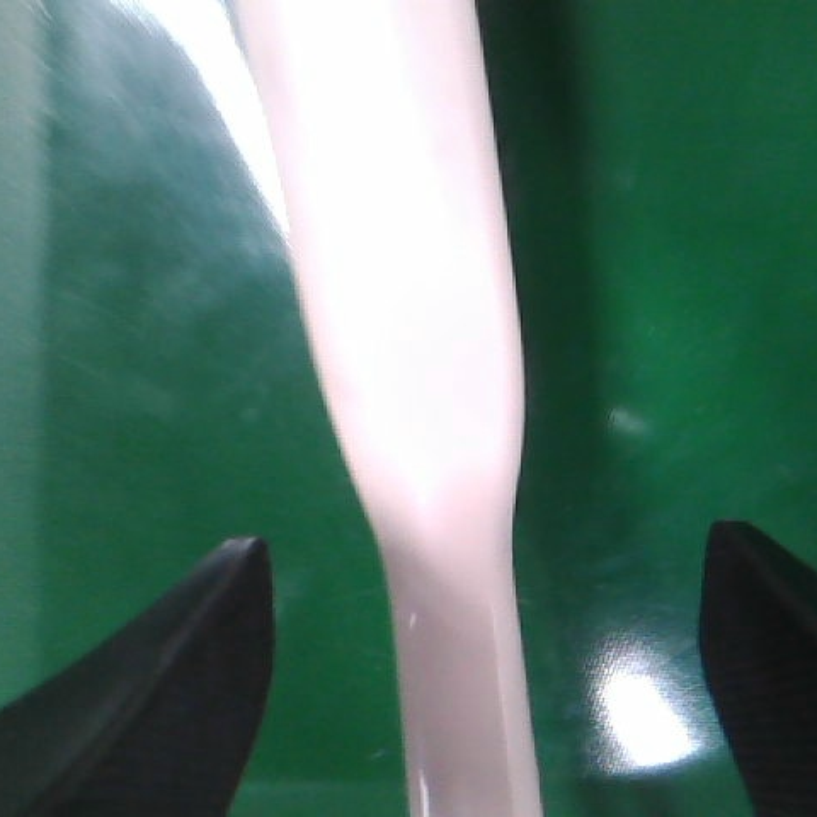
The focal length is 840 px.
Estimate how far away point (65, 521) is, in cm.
22.7
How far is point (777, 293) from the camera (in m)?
0.206
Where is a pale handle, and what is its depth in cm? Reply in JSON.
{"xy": [371, 85], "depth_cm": 14.3}
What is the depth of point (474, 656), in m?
0.159
